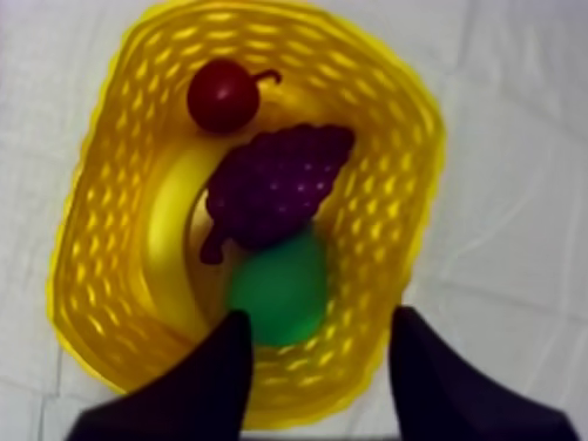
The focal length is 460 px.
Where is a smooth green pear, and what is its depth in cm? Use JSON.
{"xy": [278, 287], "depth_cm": 26.0}
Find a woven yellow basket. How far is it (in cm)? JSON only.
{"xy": [403, 176], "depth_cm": 26.8}
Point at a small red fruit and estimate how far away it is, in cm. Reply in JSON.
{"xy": [221, 97], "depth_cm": 25.5}
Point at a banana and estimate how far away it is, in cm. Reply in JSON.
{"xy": [170, 223], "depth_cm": 27.5}
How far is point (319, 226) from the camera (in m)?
0.316
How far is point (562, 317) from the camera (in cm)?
40.2
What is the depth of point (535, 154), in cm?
37.8
